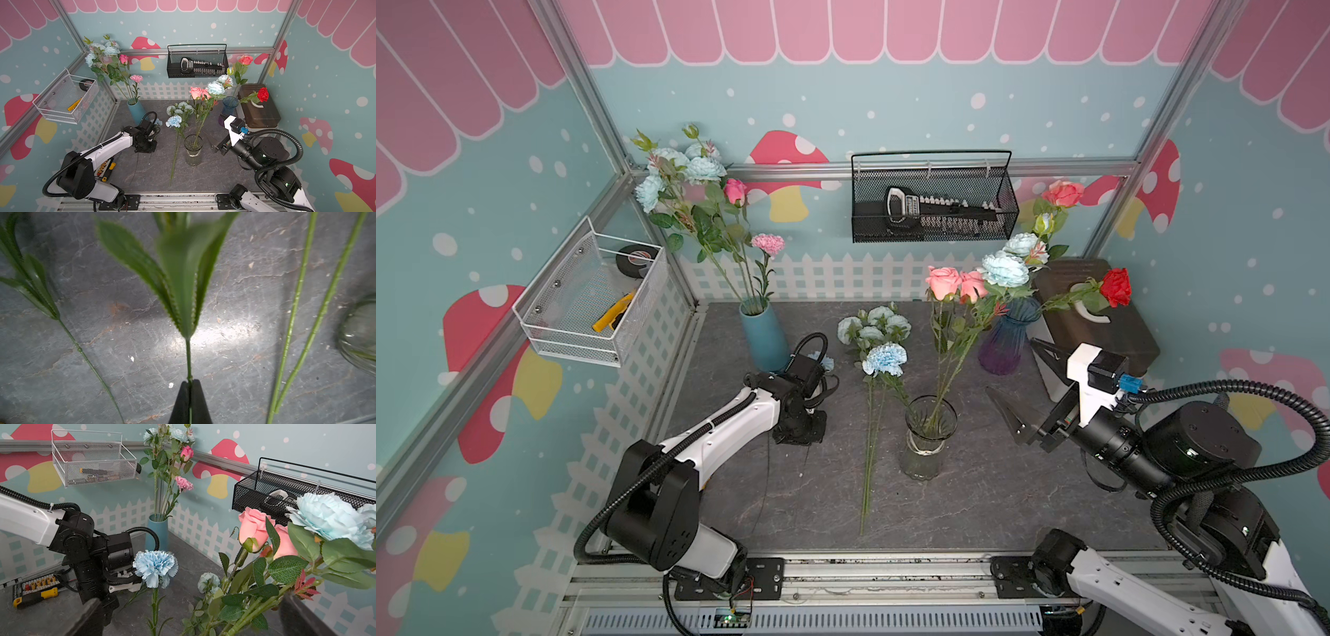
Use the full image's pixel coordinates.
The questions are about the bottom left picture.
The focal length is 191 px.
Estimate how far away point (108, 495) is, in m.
0.879
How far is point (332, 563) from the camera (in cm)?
17.7
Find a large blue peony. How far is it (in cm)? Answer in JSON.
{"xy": [329, 517], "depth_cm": 17.6}
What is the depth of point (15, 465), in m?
0.602
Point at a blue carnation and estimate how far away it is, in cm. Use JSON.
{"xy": [153, 567], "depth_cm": 28.5}
